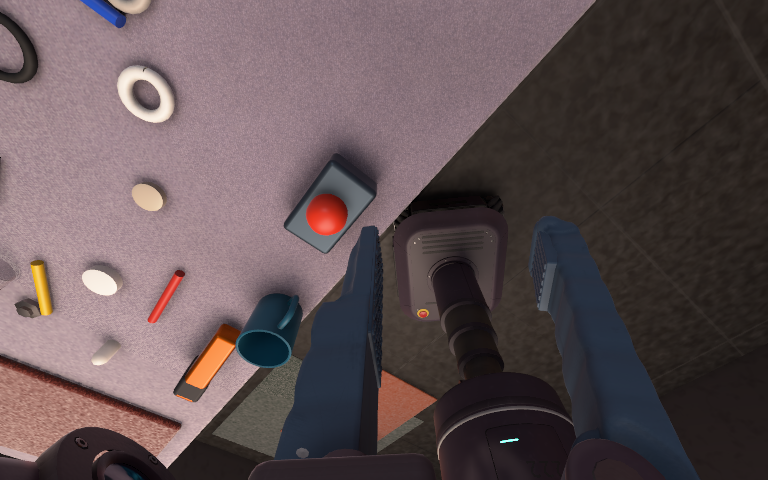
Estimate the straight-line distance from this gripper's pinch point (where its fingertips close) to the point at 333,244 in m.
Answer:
0.270

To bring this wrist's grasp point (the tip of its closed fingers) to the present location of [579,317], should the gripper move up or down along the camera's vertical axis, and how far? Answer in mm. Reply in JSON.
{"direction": "down", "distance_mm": 23}

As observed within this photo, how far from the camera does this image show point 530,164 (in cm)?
117.7

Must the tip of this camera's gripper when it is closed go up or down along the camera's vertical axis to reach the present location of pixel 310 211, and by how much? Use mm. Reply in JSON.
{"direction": "up", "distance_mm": 43}

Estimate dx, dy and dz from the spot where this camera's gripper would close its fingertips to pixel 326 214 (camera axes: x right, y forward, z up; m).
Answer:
(-0.073, 0.197, 0.039)

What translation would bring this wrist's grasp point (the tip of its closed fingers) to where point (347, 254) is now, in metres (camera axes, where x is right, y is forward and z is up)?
(-0.061, 0.326, -0.019)

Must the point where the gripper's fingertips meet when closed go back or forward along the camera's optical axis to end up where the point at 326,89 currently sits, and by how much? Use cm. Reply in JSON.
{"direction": "forward", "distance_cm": 20.1}

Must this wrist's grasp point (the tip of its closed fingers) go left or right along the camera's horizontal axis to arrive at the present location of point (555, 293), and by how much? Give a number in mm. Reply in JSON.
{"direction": "right", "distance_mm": 84}

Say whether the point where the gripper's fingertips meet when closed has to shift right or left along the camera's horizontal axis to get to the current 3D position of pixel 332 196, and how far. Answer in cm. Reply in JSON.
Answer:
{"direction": "left", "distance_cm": 6.8}

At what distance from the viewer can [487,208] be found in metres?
1.102

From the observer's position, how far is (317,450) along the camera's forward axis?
80 millimetres

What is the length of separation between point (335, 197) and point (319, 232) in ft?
0.170

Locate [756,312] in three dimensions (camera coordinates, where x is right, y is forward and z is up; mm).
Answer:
(1845, 1536, -359)

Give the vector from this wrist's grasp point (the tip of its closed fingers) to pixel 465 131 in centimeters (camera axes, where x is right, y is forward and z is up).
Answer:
(11.5, 22.6, 15.6)

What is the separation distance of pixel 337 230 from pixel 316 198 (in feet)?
0.166

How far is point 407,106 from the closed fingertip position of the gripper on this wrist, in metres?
0.282

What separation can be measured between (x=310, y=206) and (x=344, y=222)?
5.0 cm

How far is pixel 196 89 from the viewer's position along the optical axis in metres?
0.405

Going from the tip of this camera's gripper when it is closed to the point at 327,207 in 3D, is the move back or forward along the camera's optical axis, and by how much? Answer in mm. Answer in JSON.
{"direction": "forward", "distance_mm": 198}

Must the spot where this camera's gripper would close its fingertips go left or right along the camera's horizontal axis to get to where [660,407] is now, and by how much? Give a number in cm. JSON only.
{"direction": "right", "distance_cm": 7.6}
